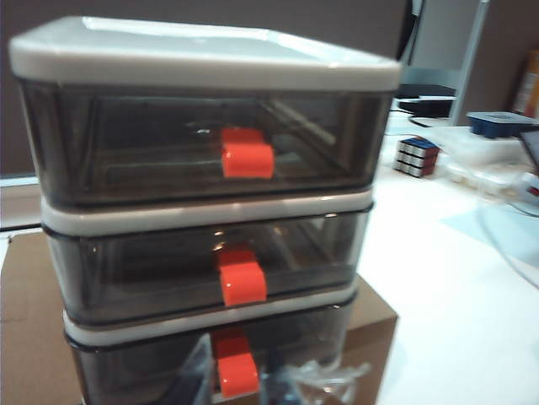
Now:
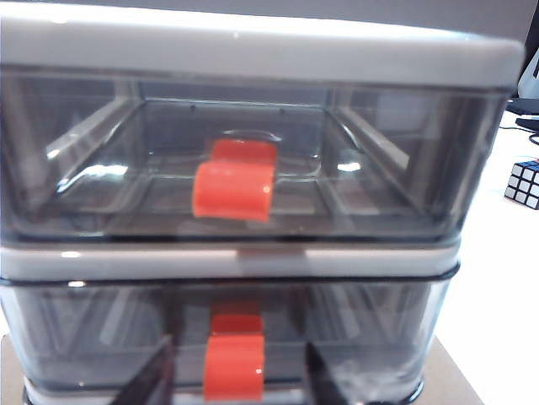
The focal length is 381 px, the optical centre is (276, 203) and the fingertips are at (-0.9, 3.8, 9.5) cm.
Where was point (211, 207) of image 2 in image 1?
[238, 169]
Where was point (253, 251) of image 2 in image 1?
[249, 203]
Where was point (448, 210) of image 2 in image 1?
[363, 168]
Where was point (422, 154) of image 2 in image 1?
[344, 134]
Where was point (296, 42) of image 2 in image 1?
[277, 66]
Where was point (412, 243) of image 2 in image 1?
[345, 190]
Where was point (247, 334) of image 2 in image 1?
[247, 262]
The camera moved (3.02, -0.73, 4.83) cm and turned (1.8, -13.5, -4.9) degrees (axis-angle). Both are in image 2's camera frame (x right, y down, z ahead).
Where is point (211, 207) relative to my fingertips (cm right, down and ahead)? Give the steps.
Same point in image 1: (238, 169)
Lens distortion: small
With the camera's turn undone = (238, 169) rotated by (-1.8, 13.5, 4.9) degrees = (331, 182)
Parallax in x = 331 − 211 = 120 px
Pixels from centre = 331 − 276 = 55 px
Depth = (focal length × move right − pixels from centre × move ahead) / parallax = (381 × 3.02 − 55 × 4.83) / 120 = (1150.62 − 265.65) / 120 = 884.97 / 120 = 7.4 cm
Right of the camera = (x − centre x) × depth / focal length = (211 − 276) × 7.4 / 381 = -1.3 cm
Down from the camera = (y − centre y) × depth / focal length = (207 − 203) × 7.4 / 381 = 0.1 cm
From the fingertips = (right, down, depth) − fingertips = (-1.3, 0.1, 7.4) − (-0.9, 3.8, 9.5) = (-0.4, -3.7, -2.1) cm
Between the fingers? no
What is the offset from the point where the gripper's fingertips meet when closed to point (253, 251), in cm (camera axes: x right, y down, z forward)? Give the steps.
Same point in image 1: (249, 203)
Lens distortion: small
With the camera's turn undone = (249, 203) rotated by (-1.8, 13.5, 4.9) degrees = (339, 217)
Parallax in x = 339 − 253 = 86 px
Pixels from centre = 339 − 276 = 63 px
Depth = (focal length × move right − pixels from centre × move ahead) / parallax = (381 × 3.02 − 63 × 4.83) / 86 = (1150.62 − 304.29) / 86 = 846.33 / 86 = 9.8 cm
Right of the camera = (x − centre x) × depth / focal length = (253 − 276) × 9.8 / 381 = -0.6 cm
Down from the camera = (y − centre y) × depth / focal length = (251 − 203) × 9.8 / 381 = 1.2 cm
From the fingertips = (right, down, depth) − fingertips = (-0.6, 1.2, 9.8) − (-0.9, 3.8, 9.5) = (0.3, -2.6, 0.3) cm
Between the fingers? no
